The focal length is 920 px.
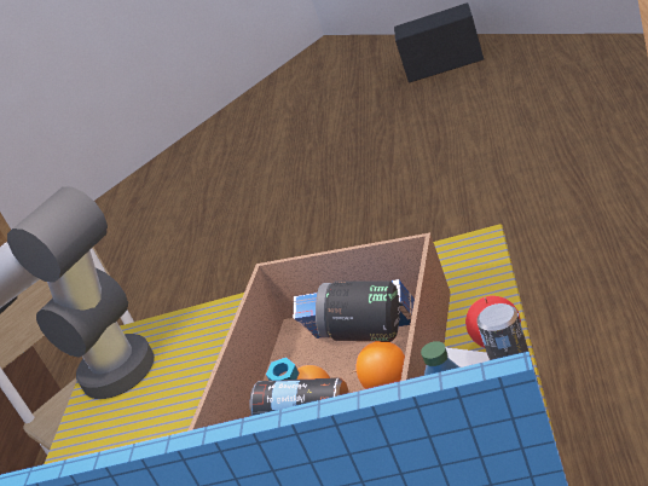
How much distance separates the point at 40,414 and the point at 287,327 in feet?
3.946

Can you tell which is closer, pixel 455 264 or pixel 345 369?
pixel 345 369

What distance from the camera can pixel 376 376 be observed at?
1287mm

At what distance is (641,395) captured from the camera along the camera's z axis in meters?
2.439

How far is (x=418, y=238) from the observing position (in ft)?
4.689

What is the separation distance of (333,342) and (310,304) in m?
0.092

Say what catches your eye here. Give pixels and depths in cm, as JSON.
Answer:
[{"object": "jar", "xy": [358, 311], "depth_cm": 128.1}, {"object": "nut", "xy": [281, 368], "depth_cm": 131.8}]

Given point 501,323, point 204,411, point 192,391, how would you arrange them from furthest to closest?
point 192,391 → point 204,411 → point 501,323

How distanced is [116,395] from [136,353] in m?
0.079

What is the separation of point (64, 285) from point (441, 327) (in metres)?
0.597

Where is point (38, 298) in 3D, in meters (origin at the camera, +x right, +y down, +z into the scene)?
(-0.763, 0.147, 2.428)

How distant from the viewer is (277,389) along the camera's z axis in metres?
1.207

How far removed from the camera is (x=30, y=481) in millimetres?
759

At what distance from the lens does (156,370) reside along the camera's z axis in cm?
158.7

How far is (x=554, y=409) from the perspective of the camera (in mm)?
2502

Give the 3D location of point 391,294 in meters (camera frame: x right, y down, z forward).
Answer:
(0.094, 0.072, 1.285)

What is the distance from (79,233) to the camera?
4.598 feet
